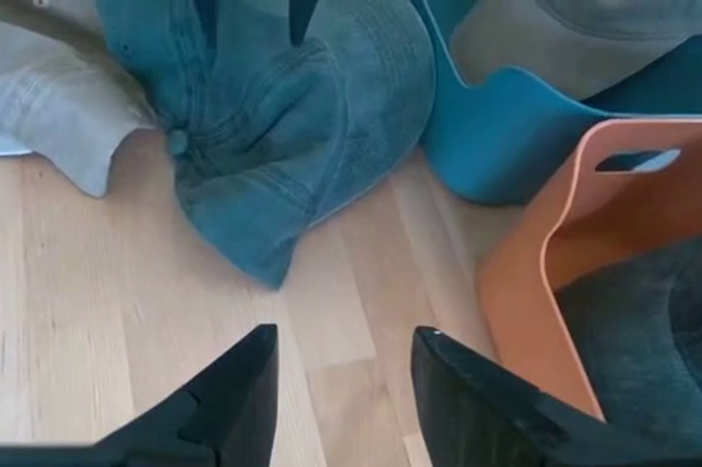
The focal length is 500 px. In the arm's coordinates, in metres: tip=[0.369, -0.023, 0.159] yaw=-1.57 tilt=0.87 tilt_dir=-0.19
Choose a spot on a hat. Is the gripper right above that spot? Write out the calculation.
Hat: pixel (293, 121)
Going straight down, the gripper lands at: (246, 460)
Gap right in the image: about 0.006 m
Gap up in the image: about 0.166 m
Image right, in the arm's axes = (cos(yaw), sin(yaw)) = (cos(-1.57), sin(-1.57)) = (0.001, -1.000)
Image up, in the arm's axes = (-sin(yaw), cos(yaw)) = (1.000, 0.001)
Move = gap right * image right + gap up * image up = 0.006 * (0.001, -1.000) + 0.166 * (1.000, 0.001) = (0.166, -0.006) m
Target = tip + move = (0.369, -0.023) + (0.166, -0.006) = (0.535, -0.029) m
Length of the move = sqrt(0.166^2 + (-0.006)^2) = 0.166 m
Lined up (within 0.02 m)? 0.166 >= 0.02, so no
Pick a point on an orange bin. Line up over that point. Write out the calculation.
Orange bin: pixel (602, 215)
Going straight down, the gripper lands at: (246, 460)
Gap right in the image: about 0.239 m
Gap up in the image: about 0.168 m
Image right, in the arm's axes = (cos(yaw), sin(yaw)) = (cos(-1.57), sin(-1.57)) = (0.001, -1.000)
Image up, in the arm's axes = (-sin(yaw), cos(yaw)) = (1.000, 0.001)
Move = gap right * image right + gap up * image up = 0.239 * (0.001, -1.000) + 0.168 * (1.000, 0.001) = (0.168, -0.239) m
Target = tip + move = (0.369, -0.023) + (0.168, -0.239) = (0.537, -0.262) m
Length of the move = sqrt(0.168^2 + (-0.239)^2) = 0.292 m
Lined up to begin with (within 0.02 m)? 0.292 >= 0.02, so no
